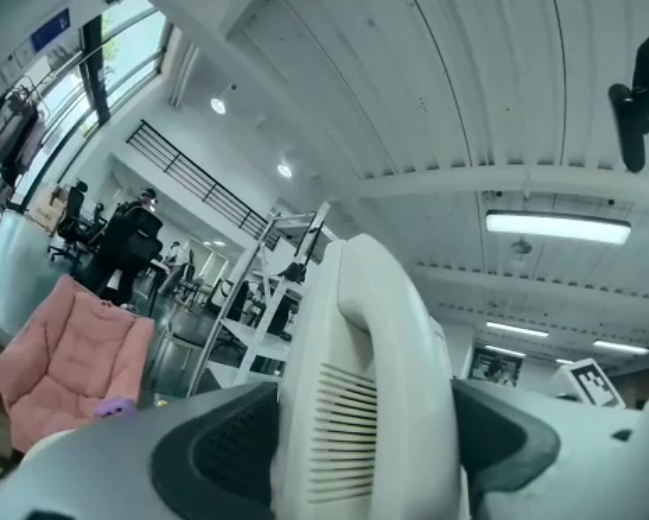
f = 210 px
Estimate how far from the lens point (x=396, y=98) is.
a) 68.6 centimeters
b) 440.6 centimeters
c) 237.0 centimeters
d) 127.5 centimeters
d)
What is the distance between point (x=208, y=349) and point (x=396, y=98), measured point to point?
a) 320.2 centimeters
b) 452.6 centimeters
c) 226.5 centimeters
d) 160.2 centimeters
c)
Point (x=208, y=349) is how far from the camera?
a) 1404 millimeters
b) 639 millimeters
a)
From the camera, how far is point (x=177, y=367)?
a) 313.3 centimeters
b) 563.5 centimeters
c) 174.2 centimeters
c)
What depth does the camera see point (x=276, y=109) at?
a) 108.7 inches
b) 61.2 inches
b)
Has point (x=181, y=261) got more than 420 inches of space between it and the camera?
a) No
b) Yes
a)
